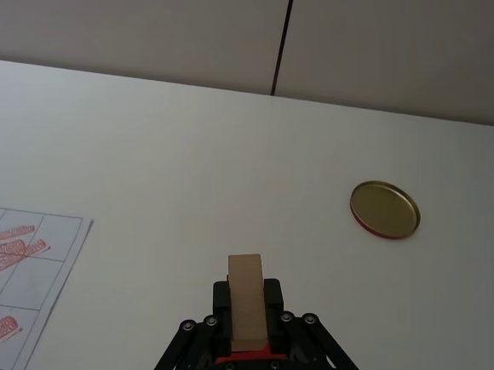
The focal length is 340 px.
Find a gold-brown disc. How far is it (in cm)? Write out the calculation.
Pixel: (383, 210)
Edges: (353, 189), (415, 230)
Apparent span = √((415 - 353)² + (230 - 189)²) = 74 px
Actual span ≈ 6.2 cm
Distance from the camera = focal length · actual span / apparent span = 340 · 6.2 / 74 = 28.5 cm
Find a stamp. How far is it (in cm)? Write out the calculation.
Pixel: (246, 301)
Edges: (244, 254), (250, 351)
Apparent span = √((250 - 244)² + (351 - 254)²) = 97 px
Actual span ≈ 4.6 cm
Distance from the camera = focal length · actual span / apparent span = 340 · 4.6 / 97 = 16.1 cm
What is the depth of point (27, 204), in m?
0.279
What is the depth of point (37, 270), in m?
0.249
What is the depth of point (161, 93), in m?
0.367
